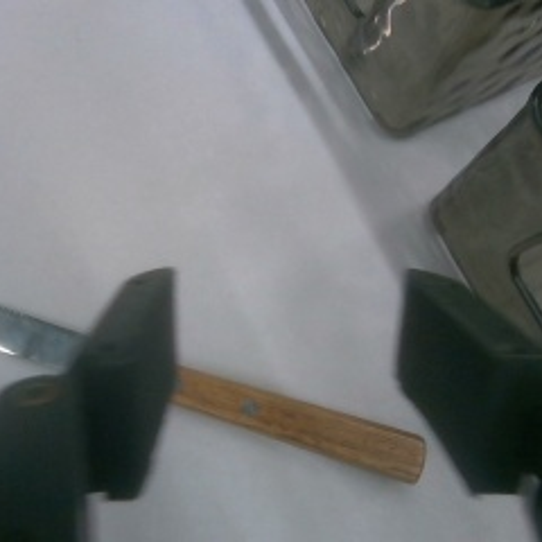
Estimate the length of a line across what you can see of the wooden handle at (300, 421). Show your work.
Physical span ~ 1.4 cm
Edges: (293, 444), (306, 403)
Span in the image = sqrt((306 - 293)**2 + (444 - 403)**2) = 43 px
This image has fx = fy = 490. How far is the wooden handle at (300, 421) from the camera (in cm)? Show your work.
Depth = focal length * physical span / span in the image = 490 * 1.4 / 43 = 16.0 cm
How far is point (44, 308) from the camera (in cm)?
18.7
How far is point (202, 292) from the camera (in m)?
0.190
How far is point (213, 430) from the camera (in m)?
0.178
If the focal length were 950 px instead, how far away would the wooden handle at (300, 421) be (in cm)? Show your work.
Depth = focal length * physical span / span in the image = 950 * 1.4 / 43 = 30.9 cm
